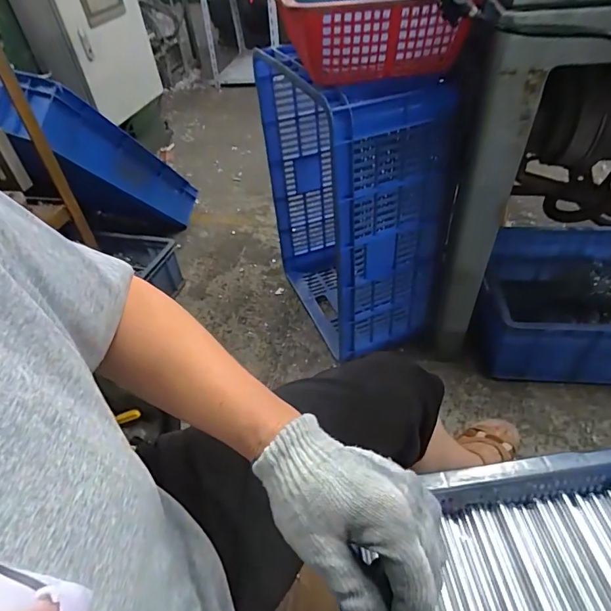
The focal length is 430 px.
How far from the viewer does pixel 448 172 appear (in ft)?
2.559

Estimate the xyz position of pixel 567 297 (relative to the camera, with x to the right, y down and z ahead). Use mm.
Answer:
(645, -19, 1062)

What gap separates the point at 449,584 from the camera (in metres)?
0.406

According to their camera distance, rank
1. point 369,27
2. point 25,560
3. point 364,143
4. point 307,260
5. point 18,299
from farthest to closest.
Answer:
point 307,260
point 364,143
point 369,27
point 18,299
point 25,560

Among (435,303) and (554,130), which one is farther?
(435,303)

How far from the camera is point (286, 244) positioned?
1282 millimetres

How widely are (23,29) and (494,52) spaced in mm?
1404

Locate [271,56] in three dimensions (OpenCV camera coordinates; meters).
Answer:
(-0.066, -0.475, 0.823)

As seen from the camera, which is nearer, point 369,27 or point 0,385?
point 0,385

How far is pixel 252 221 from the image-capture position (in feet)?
5.131

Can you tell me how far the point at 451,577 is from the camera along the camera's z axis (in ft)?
1.347

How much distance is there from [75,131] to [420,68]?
82.1 cm

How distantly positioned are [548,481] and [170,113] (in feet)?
8.548

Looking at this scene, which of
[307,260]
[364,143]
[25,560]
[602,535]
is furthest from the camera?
[307,260]

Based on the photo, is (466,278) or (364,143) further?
(466,278)

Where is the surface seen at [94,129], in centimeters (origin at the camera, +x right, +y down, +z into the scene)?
(-52.1, -43.5, 106.3)

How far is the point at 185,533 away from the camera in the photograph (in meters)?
0.343

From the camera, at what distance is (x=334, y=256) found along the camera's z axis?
128.1cm

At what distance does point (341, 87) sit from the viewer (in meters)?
0.645

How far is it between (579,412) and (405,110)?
27.94 inches

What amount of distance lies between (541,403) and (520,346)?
13.5 centimetres

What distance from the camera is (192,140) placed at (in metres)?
2.192

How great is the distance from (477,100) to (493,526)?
1.894ft
